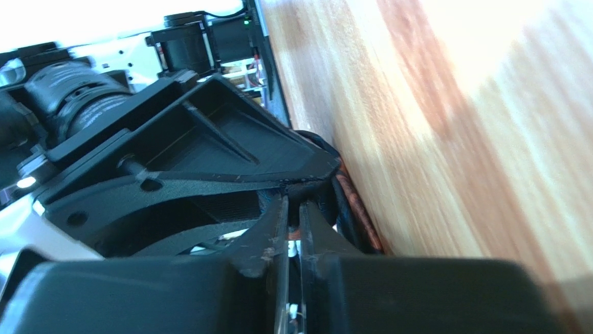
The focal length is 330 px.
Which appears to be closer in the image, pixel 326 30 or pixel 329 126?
pixel 326 30

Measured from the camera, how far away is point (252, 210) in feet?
0.567

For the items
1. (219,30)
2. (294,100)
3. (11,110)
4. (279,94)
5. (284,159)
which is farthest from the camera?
(219,30)

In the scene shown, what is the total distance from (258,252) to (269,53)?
391 mm

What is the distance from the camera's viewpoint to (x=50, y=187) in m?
0.137

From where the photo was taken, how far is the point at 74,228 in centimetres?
13.8

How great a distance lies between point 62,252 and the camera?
0.147 metres

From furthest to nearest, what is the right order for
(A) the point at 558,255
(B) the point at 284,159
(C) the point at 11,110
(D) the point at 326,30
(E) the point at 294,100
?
(E) the point at 294,100
(C) the point at 11,110
(B) the point at 284,159
(D) the point at 326,30
(A) the point at 558,255

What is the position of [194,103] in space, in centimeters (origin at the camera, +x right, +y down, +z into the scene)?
(-5.1, -3.2, 16.5)

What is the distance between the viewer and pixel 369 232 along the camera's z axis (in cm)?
12.3

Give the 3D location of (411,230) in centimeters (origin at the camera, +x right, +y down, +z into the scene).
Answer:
(3.1, 1.7, 8.8)

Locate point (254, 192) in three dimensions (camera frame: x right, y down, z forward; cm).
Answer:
(-2.2, 1.3, 17.3)

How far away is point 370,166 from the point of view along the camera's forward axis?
0.366 feet

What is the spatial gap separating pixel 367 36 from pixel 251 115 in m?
0.091

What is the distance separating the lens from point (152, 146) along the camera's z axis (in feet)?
0.513

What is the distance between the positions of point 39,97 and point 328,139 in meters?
0.186

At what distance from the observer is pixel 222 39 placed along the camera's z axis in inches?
18.58

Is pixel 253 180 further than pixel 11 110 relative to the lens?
No

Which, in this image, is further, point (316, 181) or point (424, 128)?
point (316, 181)

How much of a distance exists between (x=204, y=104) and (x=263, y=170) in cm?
5.2

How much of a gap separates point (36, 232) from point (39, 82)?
128 mm

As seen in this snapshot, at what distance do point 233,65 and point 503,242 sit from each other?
483 mm

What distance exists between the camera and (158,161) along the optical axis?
0.515ft
